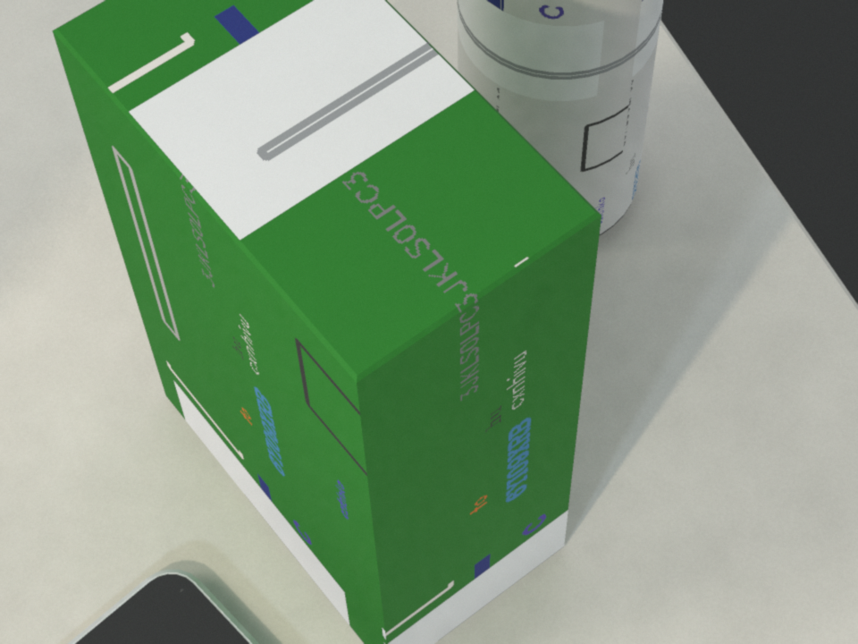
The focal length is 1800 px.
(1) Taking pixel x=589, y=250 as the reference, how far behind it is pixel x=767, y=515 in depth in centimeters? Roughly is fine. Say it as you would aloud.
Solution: Thirteen centimetres.
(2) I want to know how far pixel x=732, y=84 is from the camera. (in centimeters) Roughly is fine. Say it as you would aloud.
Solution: One hundred forty-four centimetres.
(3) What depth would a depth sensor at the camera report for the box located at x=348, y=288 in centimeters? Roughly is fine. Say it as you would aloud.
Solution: Thirty-three centimetres.
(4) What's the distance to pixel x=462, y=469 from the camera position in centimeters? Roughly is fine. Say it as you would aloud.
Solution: Thirty-nine centimetres.
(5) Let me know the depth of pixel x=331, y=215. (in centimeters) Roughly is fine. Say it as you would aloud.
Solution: Thirty-four centimetres.
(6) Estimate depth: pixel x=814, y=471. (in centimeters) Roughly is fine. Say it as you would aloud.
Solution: Forty-nine centimetres.
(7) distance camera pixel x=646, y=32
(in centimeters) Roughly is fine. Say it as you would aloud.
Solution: Forty-five centimetres.
